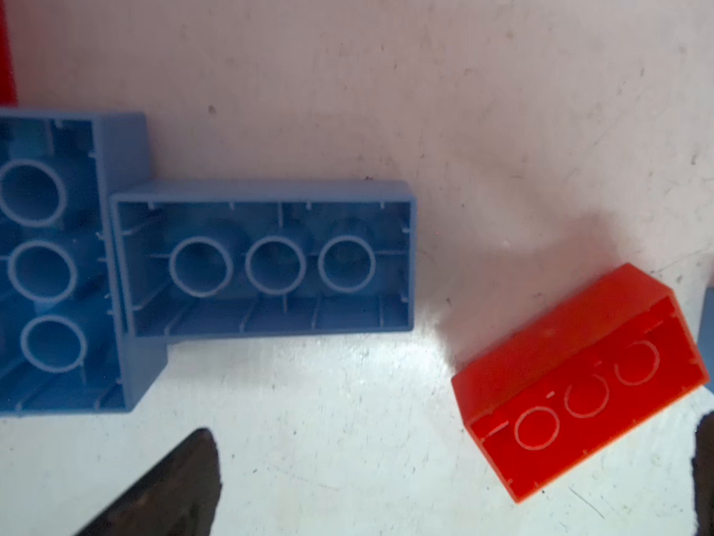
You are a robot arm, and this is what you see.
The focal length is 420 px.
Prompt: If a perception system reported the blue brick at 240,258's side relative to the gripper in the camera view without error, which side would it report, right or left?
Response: left

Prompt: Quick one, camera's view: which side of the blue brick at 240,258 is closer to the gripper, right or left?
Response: right

